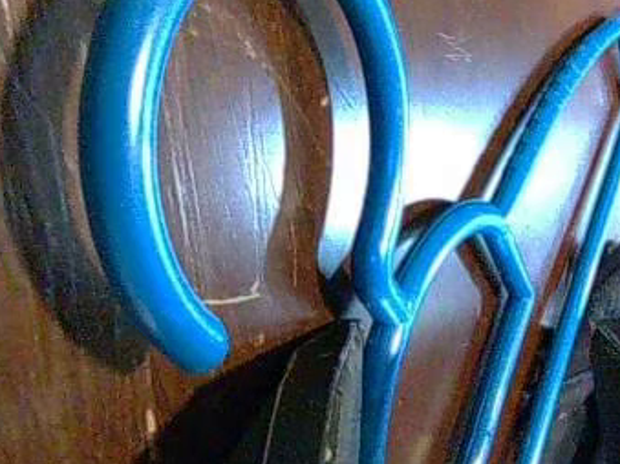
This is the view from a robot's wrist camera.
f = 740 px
1. Distance of the spot at pixel 203,123 from camera < 200 millimeters? True or false?
True
2. How far from the spot at pixel 269,348 is the spot at pixel 478,117?
Around 61 millimeters
3. Which one is closer to the lens, the spot at pixel 478,117 or the spot at pixel 83,101, in this image?
The spot at pixel 83,101
4. distance from camera to the spot at pixel 297,333?
Around 102 millimeters
5. From the camera, how far is the spot at pixel 50,400?
Around 77 millimeters
6. As seen in the photo, which lies farther from the camera: the spot at pixel 269,348 or the spot at pixel 430,353?
The spot at pixel 430,353
